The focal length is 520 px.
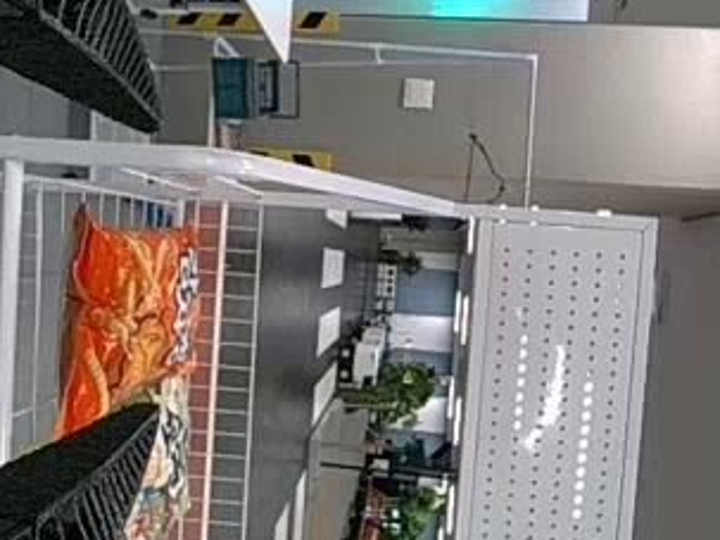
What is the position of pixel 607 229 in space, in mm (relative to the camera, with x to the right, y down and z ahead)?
(273, -45, 561)

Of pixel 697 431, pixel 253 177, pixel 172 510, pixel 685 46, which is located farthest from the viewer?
pixel 697 431

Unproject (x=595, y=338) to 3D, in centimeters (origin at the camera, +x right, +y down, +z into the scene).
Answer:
(26.3, 7.7, 57.1)

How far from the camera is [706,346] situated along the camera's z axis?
8.387ft

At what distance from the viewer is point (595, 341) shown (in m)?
0.57

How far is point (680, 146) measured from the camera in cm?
210.8

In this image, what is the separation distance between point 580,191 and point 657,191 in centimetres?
31.3

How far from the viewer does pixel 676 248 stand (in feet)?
9.65

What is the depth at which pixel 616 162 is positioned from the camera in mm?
2142

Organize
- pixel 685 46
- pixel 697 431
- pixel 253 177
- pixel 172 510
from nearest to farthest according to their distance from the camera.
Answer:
pixel 253 177, pixel 172 510, pixel 685 46, pixel 697 431

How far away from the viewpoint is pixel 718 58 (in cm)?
207.9

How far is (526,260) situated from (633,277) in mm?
118

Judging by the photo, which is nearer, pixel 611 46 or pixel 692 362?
pixel 611 46

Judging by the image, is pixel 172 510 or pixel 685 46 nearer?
pixel 172 510

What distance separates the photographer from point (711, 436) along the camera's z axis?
2.46 m

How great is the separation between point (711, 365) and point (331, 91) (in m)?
2.27

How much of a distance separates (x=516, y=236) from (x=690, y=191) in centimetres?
204.4

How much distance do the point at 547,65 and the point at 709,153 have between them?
2.501 ft

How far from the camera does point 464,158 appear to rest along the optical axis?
7.359ft

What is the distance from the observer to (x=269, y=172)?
35.8cm

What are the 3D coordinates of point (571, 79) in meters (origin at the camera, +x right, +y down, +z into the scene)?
(0.896, -0.806, 2.151)

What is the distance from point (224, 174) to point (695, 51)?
7.945ft

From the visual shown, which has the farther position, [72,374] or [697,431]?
[697,431]
